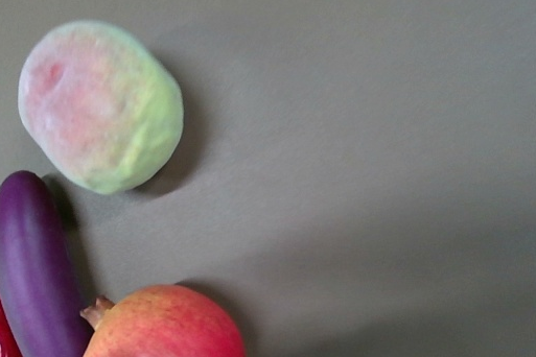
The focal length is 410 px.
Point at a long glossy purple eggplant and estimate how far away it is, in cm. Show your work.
Position in the image: (36, 276)
Edges: (22, 352), (88, 324)
Size in the image = √((88 − 22)² + (352 − 324)²) = 72 px
True size ≈ 3.8 cm
Depth = focal length × true size ÷ size in the image = 410 × 3.8 ÷ 72 = 21.6 cm
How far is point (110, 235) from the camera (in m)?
0.239
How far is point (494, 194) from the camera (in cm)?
19.9
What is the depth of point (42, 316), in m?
0.207
